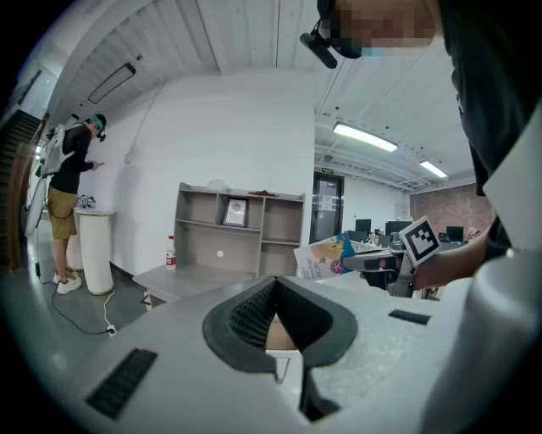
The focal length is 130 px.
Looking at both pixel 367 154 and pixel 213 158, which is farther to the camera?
pixel 367 154

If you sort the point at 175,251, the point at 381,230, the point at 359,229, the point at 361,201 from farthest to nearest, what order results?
the point at 361,201 → the point at 359,229 → the point at 381,230 → the point at 175,251

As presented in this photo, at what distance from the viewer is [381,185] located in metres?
3.670

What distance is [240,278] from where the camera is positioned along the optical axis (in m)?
0.759

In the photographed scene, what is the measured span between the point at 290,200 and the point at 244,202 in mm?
318

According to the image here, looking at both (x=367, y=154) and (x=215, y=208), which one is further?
(x=367, y=154)

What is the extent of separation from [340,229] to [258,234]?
140.06 inches

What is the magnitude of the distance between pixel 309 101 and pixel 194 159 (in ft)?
3.798

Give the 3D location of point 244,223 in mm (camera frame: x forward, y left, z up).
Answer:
(839, 181, -52)

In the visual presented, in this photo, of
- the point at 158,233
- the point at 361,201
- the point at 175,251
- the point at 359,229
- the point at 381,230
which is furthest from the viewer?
the point at 361,201

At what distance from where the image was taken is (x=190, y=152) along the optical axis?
884 mm

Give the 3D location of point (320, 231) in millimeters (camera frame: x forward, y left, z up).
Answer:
(3759, -1508, -502)

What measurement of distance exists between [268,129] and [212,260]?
110.5cm

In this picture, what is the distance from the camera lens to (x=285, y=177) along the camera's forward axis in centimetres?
90.5

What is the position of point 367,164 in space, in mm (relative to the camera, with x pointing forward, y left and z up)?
(2727, -2481, 1338)

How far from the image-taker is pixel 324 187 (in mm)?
3775

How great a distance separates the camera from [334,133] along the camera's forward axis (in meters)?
2.064

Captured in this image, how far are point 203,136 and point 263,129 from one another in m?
0.503

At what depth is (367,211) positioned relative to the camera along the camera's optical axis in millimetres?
3645

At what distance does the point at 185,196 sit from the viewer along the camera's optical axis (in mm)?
820

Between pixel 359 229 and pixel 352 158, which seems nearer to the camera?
pixel 352 158

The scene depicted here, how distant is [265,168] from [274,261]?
0.680m

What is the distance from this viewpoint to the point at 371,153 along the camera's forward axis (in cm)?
244.5
